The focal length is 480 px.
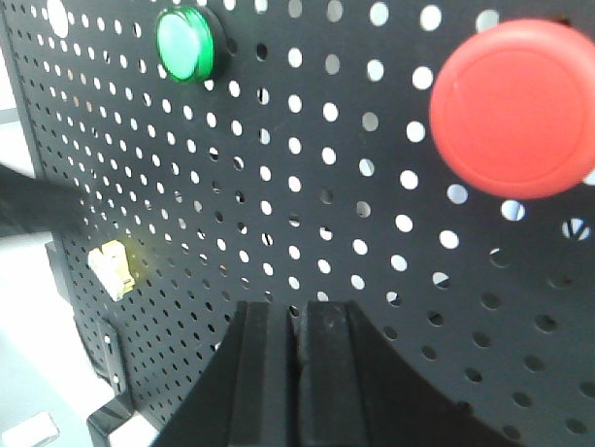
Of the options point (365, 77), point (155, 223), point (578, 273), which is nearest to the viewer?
point (578, 273)

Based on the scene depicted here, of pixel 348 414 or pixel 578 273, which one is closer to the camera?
pixel 348 414

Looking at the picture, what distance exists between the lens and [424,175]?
0.160m

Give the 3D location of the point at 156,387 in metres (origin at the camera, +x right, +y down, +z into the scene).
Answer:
(-0.110, 0.128, 0.381)

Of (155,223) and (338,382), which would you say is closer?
(338,382)

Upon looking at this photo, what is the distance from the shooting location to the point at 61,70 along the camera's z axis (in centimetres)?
29.8

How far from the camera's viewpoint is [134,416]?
435 mm

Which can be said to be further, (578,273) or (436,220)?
(436,220)

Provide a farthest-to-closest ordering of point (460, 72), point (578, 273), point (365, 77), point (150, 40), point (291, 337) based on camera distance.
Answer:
1. point (150, 40)
2. point (365, 77)
3. point (578, 273)
4. point (460, 72)
5. point (291, 337)

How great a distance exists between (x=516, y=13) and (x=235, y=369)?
0.116 meters

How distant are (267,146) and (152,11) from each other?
8.6 centimetres

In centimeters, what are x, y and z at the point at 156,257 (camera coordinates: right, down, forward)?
(-8.7, 2.1, 29.7)

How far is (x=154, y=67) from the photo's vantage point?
234 millimetres

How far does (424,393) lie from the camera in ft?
0.257

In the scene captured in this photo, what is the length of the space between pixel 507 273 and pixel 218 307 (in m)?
0.163

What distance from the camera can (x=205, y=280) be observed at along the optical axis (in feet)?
0.890

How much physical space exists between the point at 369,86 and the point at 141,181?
6.62 inches

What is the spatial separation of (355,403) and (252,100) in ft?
0.481

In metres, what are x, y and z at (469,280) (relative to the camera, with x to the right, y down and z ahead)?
(0.058, 0.019, 0.163)

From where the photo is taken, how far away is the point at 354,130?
0.562ft

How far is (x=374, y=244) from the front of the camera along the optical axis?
0.183 metres

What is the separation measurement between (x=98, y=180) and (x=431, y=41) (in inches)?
9.70

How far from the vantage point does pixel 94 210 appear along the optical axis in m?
0.339
